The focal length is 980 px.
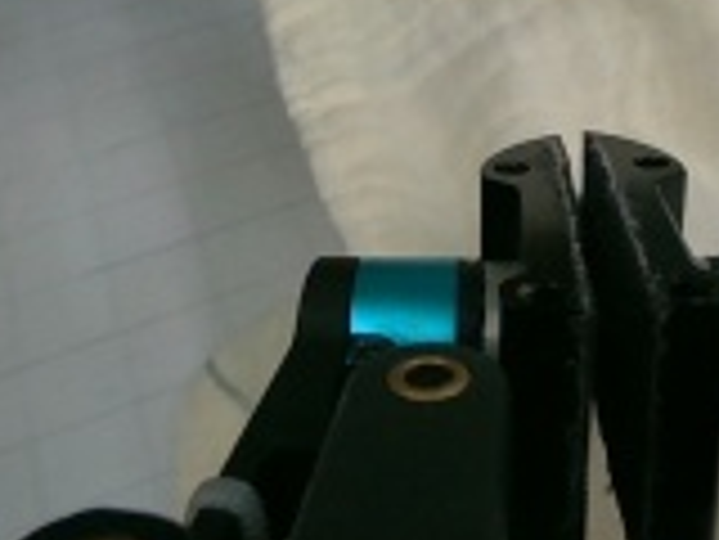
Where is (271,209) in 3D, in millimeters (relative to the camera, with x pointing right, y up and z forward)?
(-22, 16, 256)

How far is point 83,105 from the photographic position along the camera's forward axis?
0.939 feet

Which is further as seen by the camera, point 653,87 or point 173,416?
point 173,416

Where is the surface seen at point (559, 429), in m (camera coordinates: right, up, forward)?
(0.017, -0.013, 0.082)

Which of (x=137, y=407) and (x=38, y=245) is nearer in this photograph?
(x=137, y=407)

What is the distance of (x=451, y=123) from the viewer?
159 millimetres

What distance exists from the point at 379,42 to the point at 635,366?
102mm

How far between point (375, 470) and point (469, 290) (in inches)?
1.09

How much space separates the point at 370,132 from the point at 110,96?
0.143m

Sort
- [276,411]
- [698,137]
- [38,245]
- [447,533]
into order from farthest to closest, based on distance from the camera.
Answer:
[38,245] > [698,137] > [276,411] > [447,533]

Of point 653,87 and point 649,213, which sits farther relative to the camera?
point 653,87

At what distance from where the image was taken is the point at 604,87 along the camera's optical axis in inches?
5.94

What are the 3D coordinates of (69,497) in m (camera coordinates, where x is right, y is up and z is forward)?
(-0.060, -0.047, 0.218)

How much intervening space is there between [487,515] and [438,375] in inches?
0.64

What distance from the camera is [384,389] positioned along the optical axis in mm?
70

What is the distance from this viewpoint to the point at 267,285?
24.2 cm

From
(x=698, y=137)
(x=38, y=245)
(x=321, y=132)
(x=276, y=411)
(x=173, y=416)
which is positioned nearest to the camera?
(x=276, y=411)

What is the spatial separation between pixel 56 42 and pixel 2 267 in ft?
0.275

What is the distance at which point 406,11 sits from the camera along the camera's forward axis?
16.9 cm

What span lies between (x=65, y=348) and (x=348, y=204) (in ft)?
0.335

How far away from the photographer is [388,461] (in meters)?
0.063

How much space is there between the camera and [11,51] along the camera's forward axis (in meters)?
0.303

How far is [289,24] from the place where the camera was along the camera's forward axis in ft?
0.589
